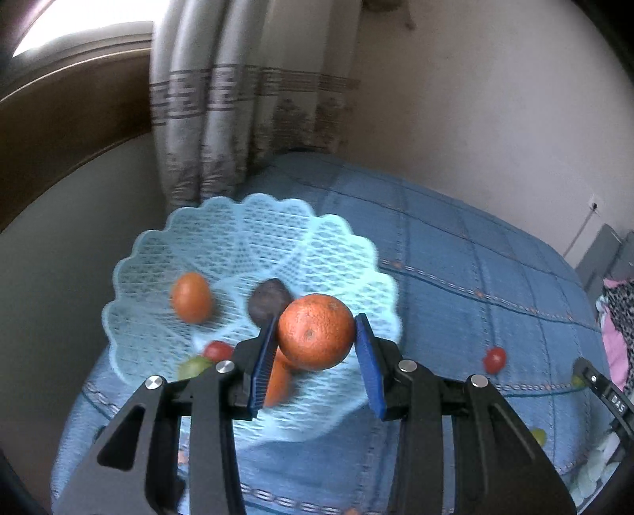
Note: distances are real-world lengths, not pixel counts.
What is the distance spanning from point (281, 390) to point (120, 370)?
0.332ft

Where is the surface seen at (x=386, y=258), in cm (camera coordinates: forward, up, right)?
(28.3, 0.3, 8.6)

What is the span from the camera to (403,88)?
793 millimetres

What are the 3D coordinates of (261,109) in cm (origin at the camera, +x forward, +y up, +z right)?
(32.9, 23.9, -8.4)

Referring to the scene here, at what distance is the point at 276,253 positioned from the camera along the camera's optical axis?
0.242 metres

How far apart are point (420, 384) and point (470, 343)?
8.26 inches

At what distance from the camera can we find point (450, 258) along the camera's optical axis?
1.008 ft

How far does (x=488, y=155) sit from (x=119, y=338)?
1.285 m

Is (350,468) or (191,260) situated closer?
(350,468)

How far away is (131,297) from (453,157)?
3.913ft

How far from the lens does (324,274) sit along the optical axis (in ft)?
0.742

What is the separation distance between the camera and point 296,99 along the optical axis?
449 millimetres

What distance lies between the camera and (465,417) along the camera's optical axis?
0.054m

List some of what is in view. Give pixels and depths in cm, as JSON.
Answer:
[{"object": "smaller orange fruit", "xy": [191, 297], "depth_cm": 17.0}, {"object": "dark plum-like fruit", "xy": [269, 300], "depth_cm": 18.1}, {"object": "pale blue lattice basket", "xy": [349, 253], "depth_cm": 21.5}, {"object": "small red fruit", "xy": [217, 350], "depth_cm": 15.3}]

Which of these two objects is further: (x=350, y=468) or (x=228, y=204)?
(x=228, y=204)

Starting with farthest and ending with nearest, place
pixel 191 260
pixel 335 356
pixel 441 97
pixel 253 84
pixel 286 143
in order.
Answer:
pixel 441 97, pixel 286 143, pixel 253 84, pixel 191 260, pixel 335 356

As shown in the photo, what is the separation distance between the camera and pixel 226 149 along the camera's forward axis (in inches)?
8.89

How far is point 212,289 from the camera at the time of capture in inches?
8.38
